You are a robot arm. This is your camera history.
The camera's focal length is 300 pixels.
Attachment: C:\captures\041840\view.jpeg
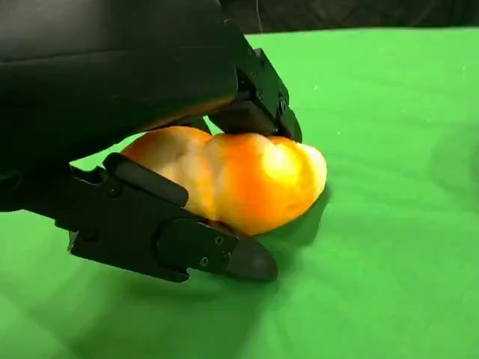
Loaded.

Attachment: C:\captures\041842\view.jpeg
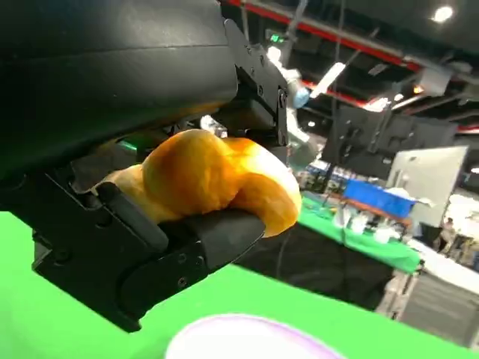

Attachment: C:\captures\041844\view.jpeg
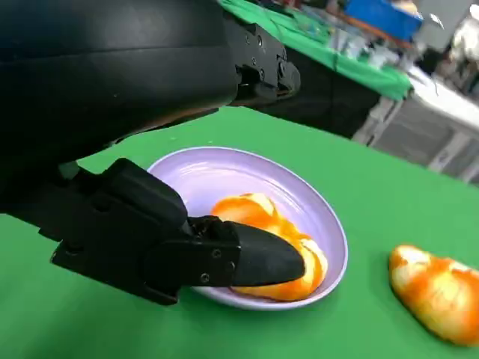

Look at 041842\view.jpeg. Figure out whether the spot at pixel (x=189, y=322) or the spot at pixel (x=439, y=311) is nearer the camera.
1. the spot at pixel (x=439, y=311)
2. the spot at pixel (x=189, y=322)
2.
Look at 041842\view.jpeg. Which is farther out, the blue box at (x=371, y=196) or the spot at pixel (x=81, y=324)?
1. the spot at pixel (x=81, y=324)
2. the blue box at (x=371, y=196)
2.
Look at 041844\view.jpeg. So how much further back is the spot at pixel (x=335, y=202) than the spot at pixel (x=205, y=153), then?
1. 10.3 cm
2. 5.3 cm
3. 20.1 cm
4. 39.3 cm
2.
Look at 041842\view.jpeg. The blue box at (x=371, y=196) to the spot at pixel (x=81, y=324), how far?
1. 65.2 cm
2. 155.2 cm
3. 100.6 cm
3.
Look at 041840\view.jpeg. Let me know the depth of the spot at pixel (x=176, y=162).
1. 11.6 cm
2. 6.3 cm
1.
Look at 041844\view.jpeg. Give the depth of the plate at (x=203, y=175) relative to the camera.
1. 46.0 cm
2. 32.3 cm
2.
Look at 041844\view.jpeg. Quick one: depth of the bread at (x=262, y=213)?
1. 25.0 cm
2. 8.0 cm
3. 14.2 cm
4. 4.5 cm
1.
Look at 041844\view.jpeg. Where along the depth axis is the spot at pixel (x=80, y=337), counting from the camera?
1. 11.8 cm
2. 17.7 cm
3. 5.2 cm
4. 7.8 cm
2.
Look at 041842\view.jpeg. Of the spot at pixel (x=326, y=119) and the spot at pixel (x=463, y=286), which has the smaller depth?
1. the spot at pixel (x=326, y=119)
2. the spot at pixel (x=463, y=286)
2.
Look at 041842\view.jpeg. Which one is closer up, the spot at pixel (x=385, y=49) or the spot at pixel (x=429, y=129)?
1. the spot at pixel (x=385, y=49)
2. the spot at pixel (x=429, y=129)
2.
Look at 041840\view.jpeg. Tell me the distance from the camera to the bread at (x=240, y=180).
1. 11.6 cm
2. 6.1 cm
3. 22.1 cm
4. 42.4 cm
1.
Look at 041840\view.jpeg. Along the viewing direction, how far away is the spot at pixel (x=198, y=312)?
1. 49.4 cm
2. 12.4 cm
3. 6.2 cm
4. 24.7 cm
2.
